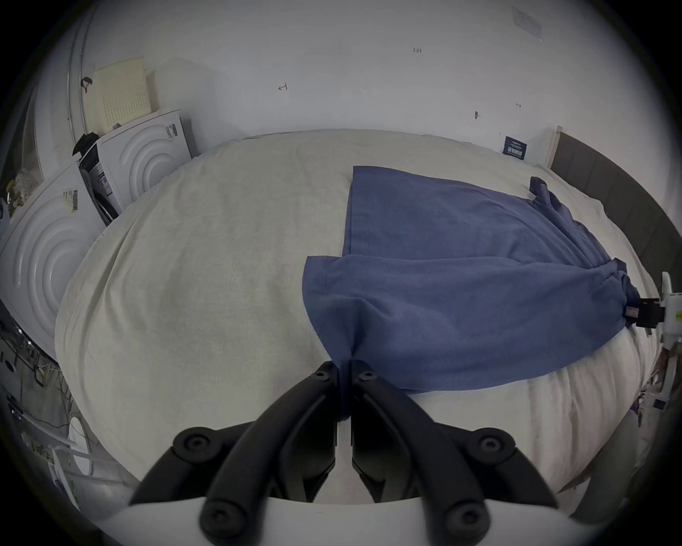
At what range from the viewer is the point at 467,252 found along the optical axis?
197 mm

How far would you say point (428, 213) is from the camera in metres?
0.246

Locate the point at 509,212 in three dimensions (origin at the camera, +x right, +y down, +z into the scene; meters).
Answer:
(0.277, -0.100, 0.248)

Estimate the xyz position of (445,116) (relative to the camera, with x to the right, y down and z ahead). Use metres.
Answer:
(0.520, -0.782, 0.721)

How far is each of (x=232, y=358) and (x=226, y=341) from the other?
0.055 feet

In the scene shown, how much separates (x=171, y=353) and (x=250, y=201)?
0.830ft

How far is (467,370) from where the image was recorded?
0.398 ft

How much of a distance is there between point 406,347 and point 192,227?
341 millimetres

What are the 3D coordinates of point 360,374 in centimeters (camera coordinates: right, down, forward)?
(0.9, 4.9, 8.9)

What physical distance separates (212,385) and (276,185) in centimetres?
32.2

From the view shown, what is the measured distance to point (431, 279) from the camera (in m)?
0.172

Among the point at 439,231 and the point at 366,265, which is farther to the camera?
the point at 439,231

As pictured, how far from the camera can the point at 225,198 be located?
0.317m

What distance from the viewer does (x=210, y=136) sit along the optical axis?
2.835 ft

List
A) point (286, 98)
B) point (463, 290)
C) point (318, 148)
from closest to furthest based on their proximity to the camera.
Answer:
point (463, 290)
point (318, 148)
point (286, 98)

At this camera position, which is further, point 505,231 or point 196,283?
point 505,231

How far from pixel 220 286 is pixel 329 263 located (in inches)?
4.65

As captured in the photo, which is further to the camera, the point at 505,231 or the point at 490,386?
the point at 505,231

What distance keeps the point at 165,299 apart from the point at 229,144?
36.92 inches

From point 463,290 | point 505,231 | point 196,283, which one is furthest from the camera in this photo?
point 505,231

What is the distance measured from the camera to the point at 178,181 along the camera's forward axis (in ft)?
1.522

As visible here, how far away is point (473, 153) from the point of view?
1.866 feet

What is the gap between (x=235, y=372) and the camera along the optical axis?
13.1 centimetres
